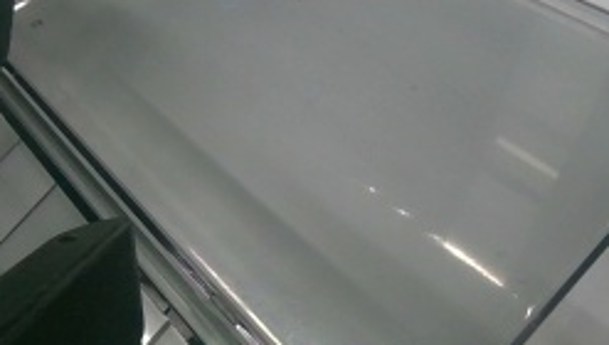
Query: distance from camera to the surface at (590, 163)? Give it in inches.
Result: 5.2 in.
Query: Which is nearest the camera out of the surface at (351, 190) and the surface at (146, 139)?
Result: The surface at (351, 190).
Query: the depth at the surface at (361, 163)? Give it in inches.
Result: 6.1 in.
